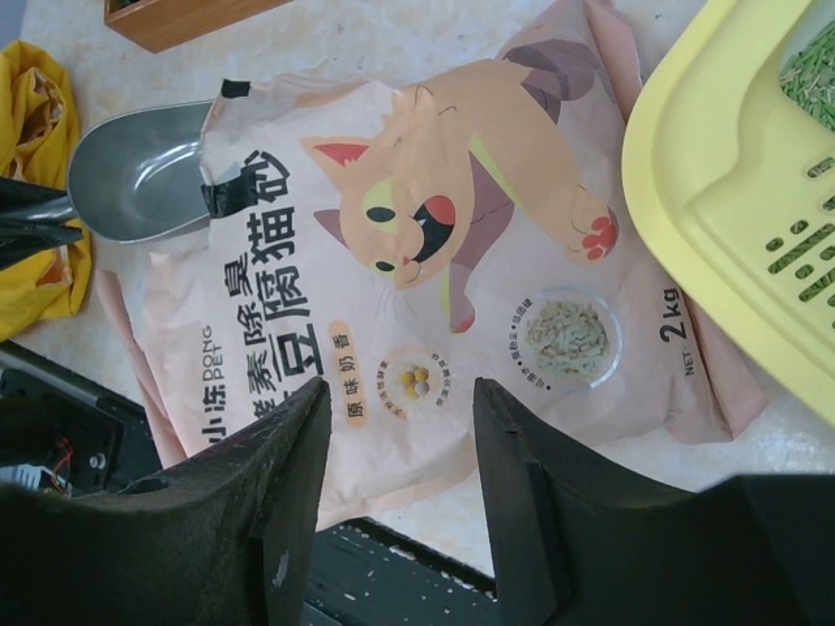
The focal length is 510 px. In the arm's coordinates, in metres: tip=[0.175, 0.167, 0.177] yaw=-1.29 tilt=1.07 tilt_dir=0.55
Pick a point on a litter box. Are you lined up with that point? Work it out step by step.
Litter box: at (728, 194)
Where the gripper would land if lowered vertically: (536, 387)
Offset right in the image ≈ 0.093 m
Offset up in the image ≈ 0.068 m
Image right, in the arm's axes = (cos(yaw), sin(yaw)) = (cos(-1.29), sin(-1.29)) = (0.277, -0.961)
Image up, in the arm's axes = (-sin(yaw), cos(yaw)) = (0.961, 0.277)
Move = offset right × image right + offset up × image up = 0.093 × (0.277, -0.961) + 0.068 × (0.961, 0.277) = (0.091, -0.071) m
Target = tip + move = (0.175, 0.167) + (0.091, -0.071) = (0.266, 0.096) m
Length of the move = √(0.091² + (-0.071)²) = 0.115 m
Lined up (within 0.02 m)? 0.115 ≥ 0.02, so no
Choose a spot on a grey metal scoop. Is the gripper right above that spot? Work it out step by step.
Grey metal scoop: at (135, 179)
Where the gripper would land if lowered vertically: (536, 387)
Offset right in the image ≈ -0.236 m
Offset up in the image ≈ 0.134 m
Image right, in the arm's axes = (cos(yaw), sin(yaw)) = (cos(-1.29), sin(-1.29)) = (0.277, -0.961)
Image up, in the arm's axes = (-sin(yaw), cos(yaw)) = (0.961, 0.277)
Move = offset right × image right + offset up × image up = -0.236 × (0.277, -0.961) + 0.134 × (0.961, 0.277) = (0.063, 0.264) m
Target = tip + move = (0.175, 0.167) + (0.063, 0.264) = (0.238, 0.431) m
Length of the move = √(0.063² + 0.264²) = 0.271 m
Lined up (within 0.02 m)? 0.271 ≥ 0.02, so no
